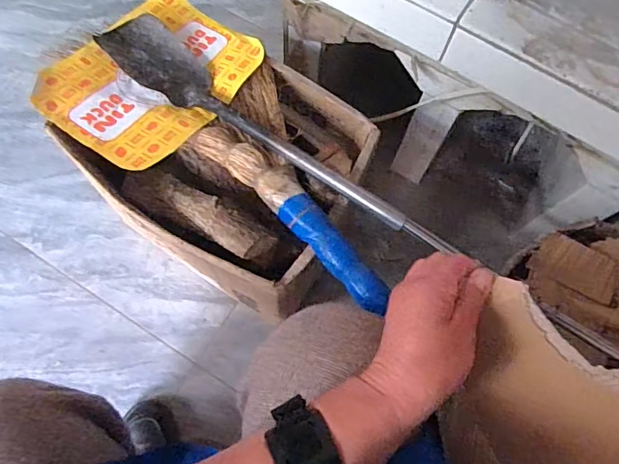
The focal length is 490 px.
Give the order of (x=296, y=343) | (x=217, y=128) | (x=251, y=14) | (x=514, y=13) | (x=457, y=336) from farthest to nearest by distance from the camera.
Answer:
(x=251, y=14), (x=217, y=128), (x=514, y=13), (x=296, y=343), (x=457, y=336)

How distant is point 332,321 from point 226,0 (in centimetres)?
84.9

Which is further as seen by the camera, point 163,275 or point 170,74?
point 163,275

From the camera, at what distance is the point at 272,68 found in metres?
0.606

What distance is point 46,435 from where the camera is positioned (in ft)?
1.169

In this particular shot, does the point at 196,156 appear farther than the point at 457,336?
Yes

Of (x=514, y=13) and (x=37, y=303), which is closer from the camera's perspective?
(x=514, y=13)

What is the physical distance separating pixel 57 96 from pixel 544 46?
1.644ft

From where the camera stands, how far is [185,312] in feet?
2.617

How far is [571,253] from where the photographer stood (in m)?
0.573

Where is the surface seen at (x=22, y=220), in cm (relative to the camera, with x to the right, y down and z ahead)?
(-48.3, -2.1, 82.5)

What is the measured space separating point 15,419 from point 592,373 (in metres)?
0.384

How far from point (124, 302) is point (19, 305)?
6.85 inches

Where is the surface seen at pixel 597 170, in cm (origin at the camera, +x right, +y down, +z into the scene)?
(36.8, -7.9, 61.5)

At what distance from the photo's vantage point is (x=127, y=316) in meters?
0.806

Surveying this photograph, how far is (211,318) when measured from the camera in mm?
806

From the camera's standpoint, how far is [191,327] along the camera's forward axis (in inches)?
31.41

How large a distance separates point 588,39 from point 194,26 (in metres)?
0.453

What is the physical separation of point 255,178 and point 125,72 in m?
0.189

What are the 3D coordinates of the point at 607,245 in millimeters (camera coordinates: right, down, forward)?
(353, 15, 576)

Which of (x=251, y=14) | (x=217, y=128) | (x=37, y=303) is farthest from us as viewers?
(x=251, y=14)

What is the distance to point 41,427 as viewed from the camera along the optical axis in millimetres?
353

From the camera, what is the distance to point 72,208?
2.848ft
